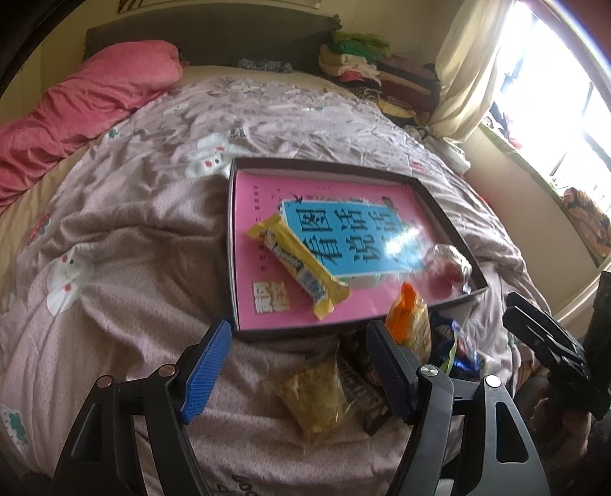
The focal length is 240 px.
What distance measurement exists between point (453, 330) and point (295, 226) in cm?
20.0

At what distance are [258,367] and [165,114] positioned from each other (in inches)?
23.16

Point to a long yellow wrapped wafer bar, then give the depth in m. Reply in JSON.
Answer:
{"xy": [296, 263], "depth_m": 0.204}

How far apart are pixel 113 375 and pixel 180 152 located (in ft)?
1.006

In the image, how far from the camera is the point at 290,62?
52.99 inches

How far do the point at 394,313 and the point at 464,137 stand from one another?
1691 mm

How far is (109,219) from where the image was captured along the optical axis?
0.179 m

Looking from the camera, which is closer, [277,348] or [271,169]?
[277,348]

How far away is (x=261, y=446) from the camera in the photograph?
12.1 cm

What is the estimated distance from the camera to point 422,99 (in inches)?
52.61

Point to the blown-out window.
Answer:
[565,126]

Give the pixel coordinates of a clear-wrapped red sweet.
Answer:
(451, 265)

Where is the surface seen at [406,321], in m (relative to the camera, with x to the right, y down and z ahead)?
(0.072, 0.040, 0.144)

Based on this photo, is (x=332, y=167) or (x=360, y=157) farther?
(x=360, y=157)

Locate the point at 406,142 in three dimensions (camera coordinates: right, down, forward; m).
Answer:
(0.341, -0.383, 0.638)

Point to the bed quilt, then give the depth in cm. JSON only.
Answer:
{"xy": [126, 275], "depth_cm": 18.3}

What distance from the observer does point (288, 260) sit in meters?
0.207

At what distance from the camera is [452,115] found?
1201 millimetres

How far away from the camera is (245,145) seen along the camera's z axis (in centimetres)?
35.8

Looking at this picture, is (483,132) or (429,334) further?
(483,132)

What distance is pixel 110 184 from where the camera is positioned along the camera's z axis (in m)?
0.232
